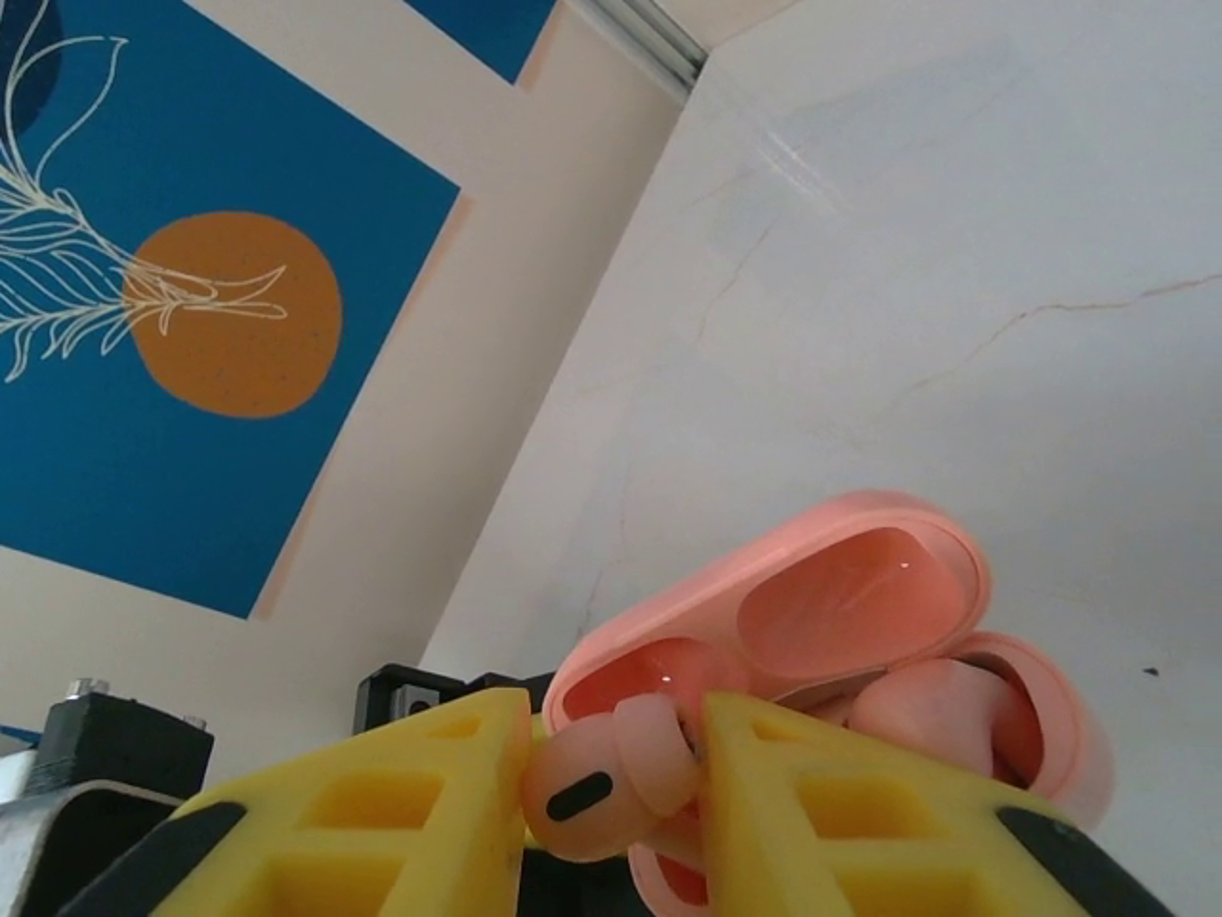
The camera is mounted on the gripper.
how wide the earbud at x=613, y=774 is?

20 mm

